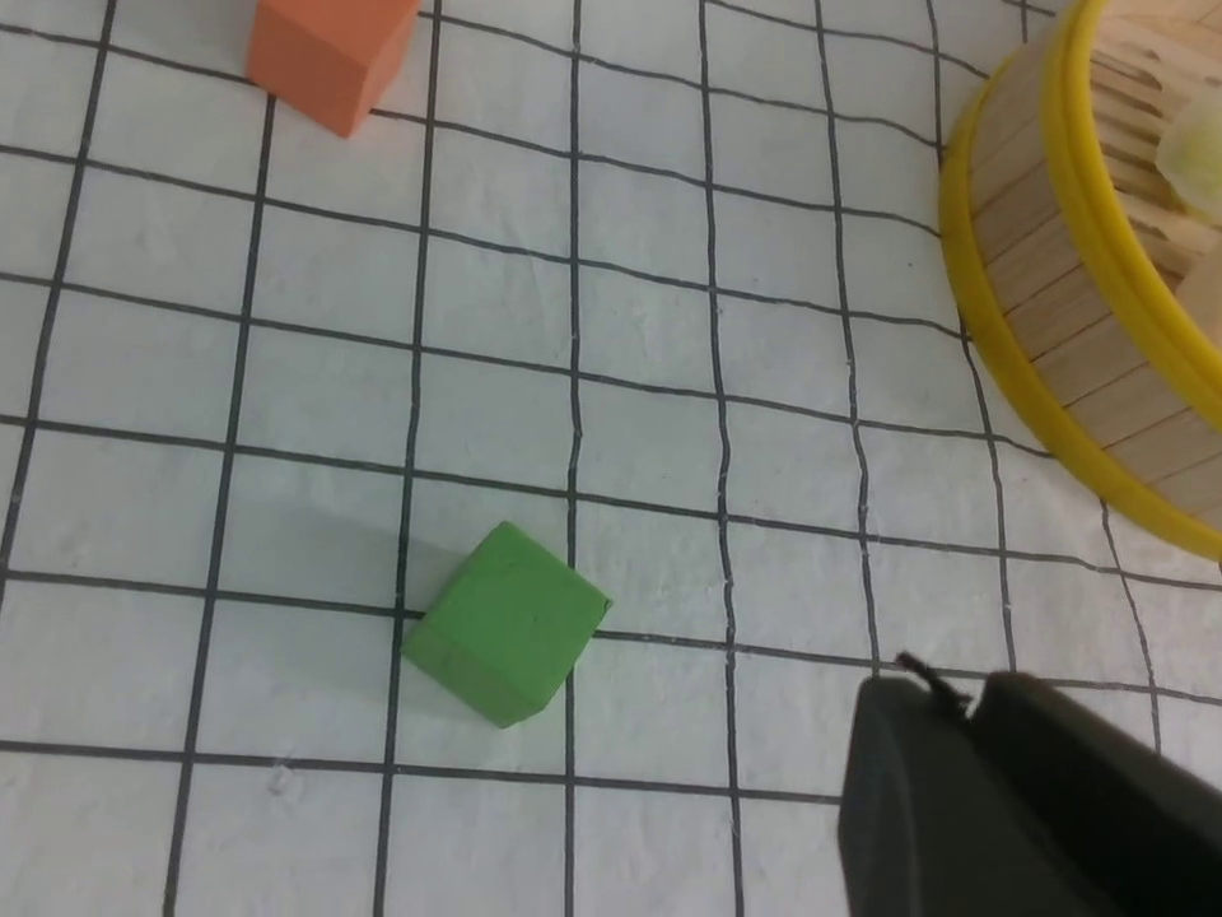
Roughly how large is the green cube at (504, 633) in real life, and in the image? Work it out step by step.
Actual size ≈ 4.4 cm
Edge pixels: (458, 695), (560, 560)
Size in pixels = √((560 − 458)² + (695 − 560)²) = 169 px
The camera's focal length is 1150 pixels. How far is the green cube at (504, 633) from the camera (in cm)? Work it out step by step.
Depth = focal length × actual size / size in pixels = 1150 × 4.4 / 169 = 29.9 cm
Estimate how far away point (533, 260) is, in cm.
35.8
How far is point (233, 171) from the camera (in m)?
0.337
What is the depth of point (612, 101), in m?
0.390
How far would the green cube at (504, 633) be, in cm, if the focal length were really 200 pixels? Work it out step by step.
Depth = focal length × actual size / size in pixels = 200 × 4.4 / 169 = 5.2 cm
